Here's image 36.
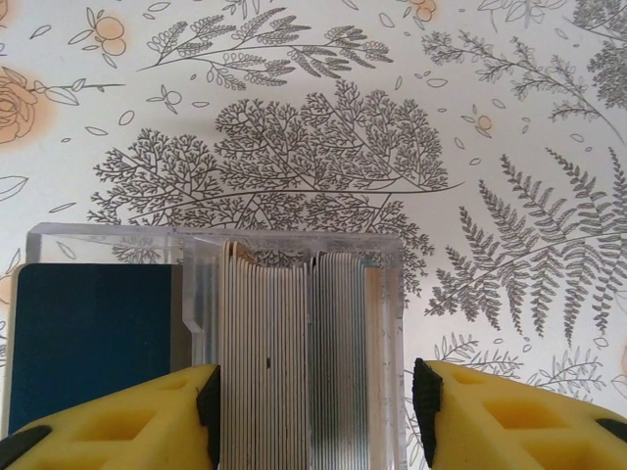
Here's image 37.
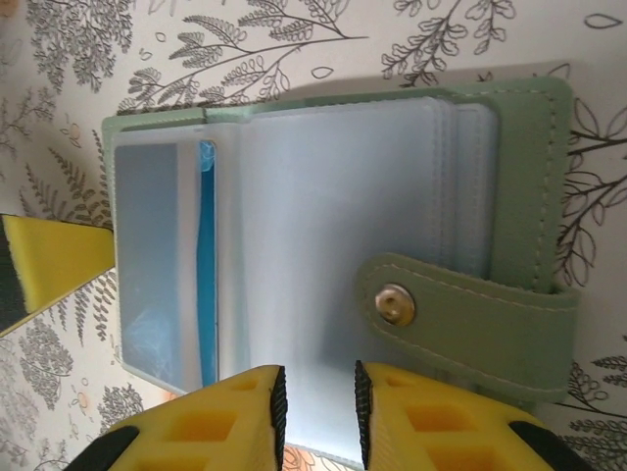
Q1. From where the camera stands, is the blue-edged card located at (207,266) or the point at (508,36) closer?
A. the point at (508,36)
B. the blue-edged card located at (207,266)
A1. A

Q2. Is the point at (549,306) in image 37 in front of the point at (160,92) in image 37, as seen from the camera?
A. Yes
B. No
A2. A

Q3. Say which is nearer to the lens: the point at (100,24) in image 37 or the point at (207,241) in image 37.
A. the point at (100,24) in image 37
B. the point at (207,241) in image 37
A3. B

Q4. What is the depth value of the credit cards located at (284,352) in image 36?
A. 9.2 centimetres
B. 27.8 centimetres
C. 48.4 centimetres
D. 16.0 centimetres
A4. A

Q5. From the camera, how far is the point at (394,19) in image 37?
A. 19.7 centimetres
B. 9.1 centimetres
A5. B

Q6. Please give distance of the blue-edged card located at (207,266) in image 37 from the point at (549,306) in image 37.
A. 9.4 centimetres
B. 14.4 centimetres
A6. A

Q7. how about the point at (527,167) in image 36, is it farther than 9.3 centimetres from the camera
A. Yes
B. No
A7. A

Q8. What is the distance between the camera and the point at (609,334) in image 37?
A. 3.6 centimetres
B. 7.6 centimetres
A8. B

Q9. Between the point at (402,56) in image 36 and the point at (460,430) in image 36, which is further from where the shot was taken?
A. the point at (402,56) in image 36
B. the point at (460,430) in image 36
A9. A

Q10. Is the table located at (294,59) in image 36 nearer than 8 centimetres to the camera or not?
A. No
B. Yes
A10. A

